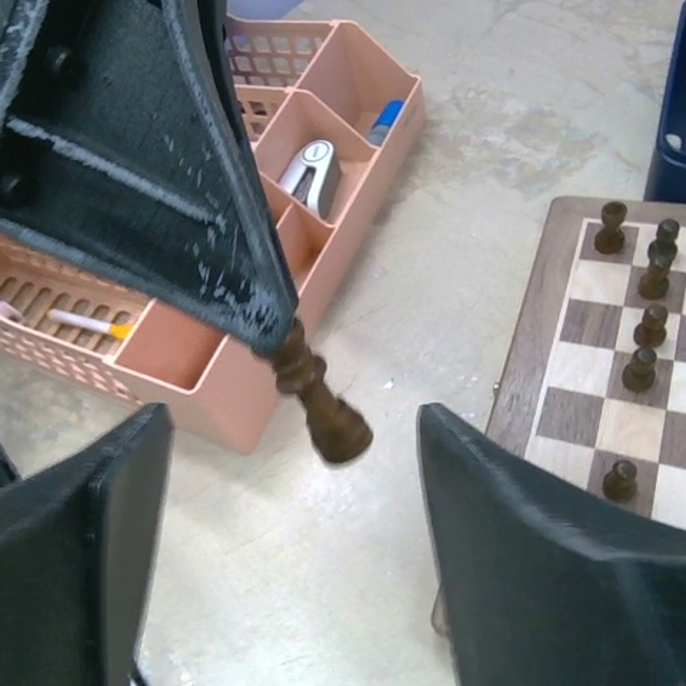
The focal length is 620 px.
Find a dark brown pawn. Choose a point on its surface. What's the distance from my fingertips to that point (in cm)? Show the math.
Where the fingertips would meet: pixel (293, 416), depth ≈ 15.0 cm
Dark brown pawn: pixel (610, 236), depth ≈ 37.0 cm
Forward = object depth - fingertip depth = 37.0 - 15.0 = 22.0 cm
Right of the fingertips ≈ 18.8 cm
Down from the fingertips ≈ -8.5 cm
Distance = √(forward² + right² + down²) = √(22.0² + 18.8² + (-8.5)²) = 30.2 cm
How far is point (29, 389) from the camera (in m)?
0.493
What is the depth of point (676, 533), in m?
0.073
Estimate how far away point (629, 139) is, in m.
0.453
